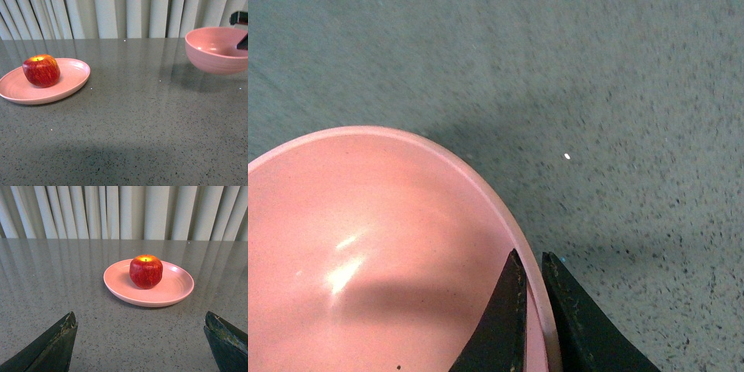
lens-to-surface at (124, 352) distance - 20.8 cm
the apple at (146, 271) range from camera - 30.3 cm
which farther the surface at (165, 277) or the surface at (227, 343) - the surface at (165, 277)
